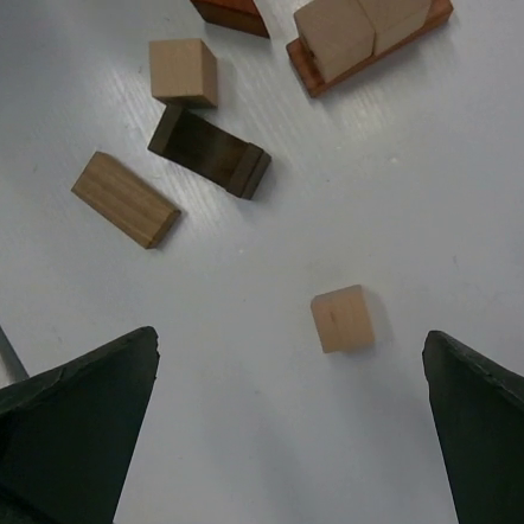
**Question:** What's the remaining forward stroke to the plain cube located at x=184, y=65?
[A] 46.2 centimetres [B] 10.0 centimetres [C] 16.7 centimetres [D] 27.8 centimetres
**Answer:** C

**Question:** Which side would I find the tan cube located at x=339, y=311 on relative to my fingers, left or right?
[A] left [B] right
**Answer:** B

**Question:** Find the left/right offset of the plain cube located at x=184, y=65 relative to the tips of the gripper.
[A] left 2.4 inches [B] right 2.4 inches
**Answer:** A

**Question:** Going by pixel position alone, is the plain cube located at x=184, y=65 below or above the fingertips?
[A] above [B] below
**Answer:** A

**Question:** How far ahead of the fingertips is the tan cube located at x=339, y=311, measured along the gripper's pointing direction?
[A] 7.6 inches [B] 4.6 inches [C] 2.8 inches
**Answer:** C

